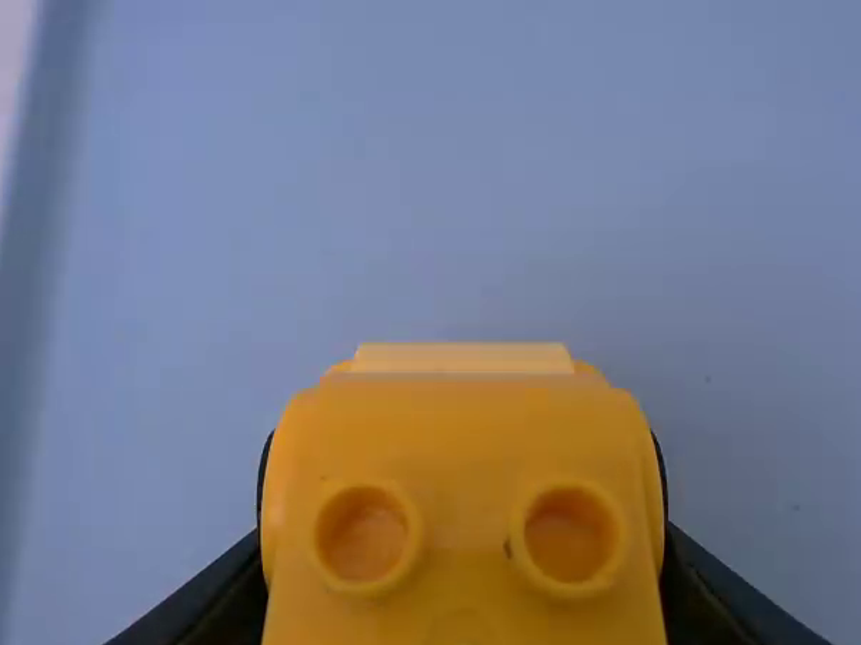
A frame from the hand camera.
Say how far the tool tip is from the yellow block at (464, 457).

0.034 meters.

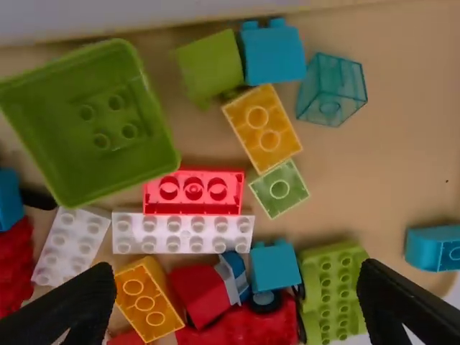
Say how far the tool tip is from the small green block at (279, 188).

0.097 meters.

